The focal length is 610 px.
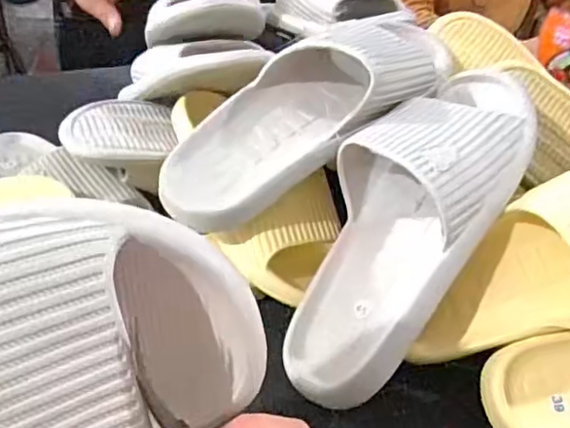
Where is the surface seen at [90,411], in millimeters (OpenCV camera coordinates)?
(-71, 72, 220)

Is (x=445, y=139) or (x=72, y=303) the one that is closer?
(x=72, y=303)

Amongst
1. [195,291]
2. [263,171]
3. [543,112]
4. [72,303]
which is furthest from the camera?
[543,112]

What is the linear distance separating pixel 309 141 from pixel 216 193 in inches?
3.36

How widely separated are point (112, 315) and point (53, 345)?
2.3 centimetres

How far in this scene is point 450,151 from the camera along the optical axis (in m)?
0.413

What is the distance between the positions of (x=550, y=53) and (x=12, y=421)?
31.71 inches

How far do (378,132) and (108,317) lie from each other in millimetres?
278

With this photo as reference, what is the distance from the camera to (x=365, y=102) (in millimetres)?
462

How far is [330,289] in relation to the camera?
17.78 inches

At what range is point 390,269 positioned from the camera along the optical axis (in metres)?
0.437

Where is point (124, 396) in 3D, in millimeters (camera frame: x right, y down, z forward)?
(-61, 69, 228)

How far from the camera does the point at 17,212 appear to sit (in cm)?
23.2

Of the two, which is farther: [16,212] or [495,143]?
[495,143]

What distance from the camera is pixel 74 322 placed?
0.722 feet

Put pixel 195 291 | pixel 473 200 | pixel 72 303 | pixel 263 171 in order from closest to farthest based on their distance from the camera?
pixel 72 303, pixel 195 291, pixel 473 200, pixel 263 171

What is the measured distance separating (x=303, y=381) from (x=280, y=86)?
24.8cm

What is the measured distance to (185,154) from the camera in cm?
48.3

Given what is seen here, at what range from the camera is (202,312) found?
26.3 centimetres

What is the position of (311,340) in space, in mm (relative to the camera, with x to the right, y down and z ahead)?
(19, 91, 433)

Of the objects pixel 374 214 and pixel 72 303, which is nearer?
pixel 72 303

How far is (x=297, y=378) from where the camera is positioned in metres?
0.421

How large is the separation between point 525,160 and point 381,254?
0.399ft
